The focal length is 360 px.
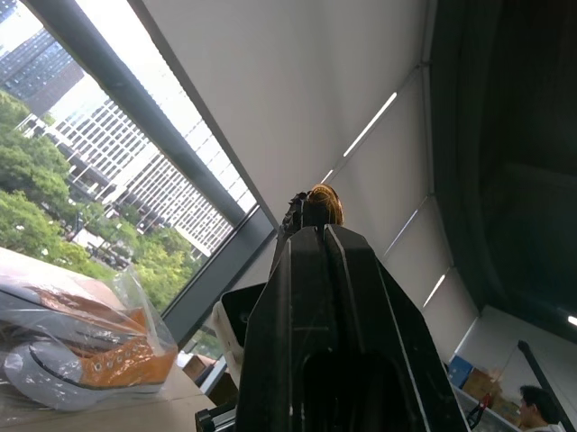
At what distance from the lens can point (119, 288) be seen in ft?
1.84

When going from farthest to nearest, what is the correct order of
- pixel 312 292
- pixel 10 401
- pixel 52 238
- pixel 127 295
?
pixel 52 238, pixel 127 295, pixel 10 401, pixel 312 292

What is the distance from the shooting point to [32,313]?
1.223 feet

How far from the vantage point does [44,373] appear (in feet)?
1.13

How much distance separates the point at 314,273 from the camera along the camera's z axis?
2.76 inches

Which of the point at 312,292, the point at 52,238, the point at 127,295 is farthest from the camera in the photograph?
the point at 52,238

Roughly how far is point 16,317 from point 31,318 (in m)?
0.01

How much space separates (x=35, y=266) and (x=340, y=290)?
2.277 feet

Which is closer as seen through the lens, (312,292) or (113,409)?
(312,292)

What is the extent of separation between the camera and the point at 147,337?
511 millimetres

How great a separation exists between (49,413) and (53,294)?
0.437 feet

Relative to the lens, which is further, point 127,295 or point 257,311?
point 127,295

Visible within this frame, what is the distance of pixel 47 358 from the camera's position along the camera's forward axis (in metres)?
0.35

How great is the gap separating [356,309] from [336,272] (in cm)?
1.1

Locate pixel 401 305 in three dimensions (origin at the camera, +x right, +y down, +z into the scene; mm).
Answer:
(21, 17, 66)

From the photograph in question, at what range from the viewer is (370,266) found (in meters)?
0.07

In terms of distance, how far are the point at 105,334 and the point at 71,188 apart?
2.270ft

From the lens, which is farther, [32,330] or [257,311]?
[32,330]

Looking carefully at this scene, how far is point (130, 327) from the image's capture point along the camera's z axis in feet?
1.64

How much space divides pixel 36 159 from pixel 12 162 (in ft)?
0.17

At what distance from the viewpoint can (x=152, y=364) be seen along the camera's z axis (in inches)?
19.44

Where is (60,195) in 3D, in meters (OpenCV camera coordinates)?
(-0.626, -0.057, 0.955)

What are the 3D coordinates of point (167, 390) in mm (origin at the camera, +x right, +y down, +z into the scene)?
(-204, 289, 581)
